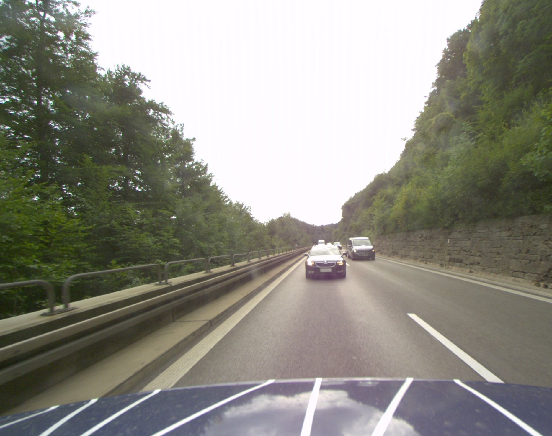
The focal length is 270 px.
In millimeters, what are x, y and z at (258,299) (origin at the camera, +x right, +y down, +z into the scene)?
(-472, 2473, 8103)

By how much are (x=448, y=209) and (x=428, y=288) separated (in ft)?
24.9

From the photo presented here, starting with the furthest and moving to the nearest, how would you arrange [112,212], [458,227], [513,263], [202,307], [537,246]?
[112,212] → [458,227] → [513,263] → [537,246] → [202,307]

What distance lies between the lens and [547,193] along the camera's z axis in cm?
729

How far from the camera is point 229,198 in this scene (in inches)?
1645

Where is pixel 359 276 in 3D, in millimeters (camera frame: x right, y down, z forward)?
(3967, 2738, 11975)

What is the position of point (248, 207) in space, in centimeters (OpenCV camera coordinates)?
(-412, -153, 4575)

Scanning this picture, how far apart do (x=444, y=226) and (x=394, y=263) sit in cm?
510

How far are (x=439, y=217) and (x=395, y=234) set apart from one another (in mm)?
9616

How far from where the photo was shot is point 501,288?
7504 millimetres

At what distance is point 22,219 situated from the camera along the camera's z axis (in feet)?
28.1

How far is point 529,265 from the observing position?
285 inches

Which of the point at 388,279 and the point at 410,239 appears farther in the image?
the point at 410,239

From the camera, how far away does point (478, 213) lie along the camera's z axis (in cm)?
1053

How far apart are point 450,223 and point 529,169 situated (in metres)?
5.54

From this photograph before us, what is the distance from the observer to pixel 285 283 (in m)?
10.9

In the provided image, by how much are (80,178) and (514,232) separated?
60.8 feet

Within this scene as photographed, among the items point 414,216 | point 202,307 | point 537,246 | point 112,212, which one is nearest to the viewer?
point 202,307

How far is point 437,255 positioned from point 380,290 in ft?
26.1

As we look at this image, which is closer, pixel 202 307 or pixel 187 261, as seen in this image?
pixel 202 307

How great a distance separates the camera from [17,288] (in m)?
6.99

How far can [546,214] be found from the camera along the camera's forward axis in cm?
676

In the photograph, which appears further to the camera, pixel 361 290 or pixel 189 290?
pixel 361 290
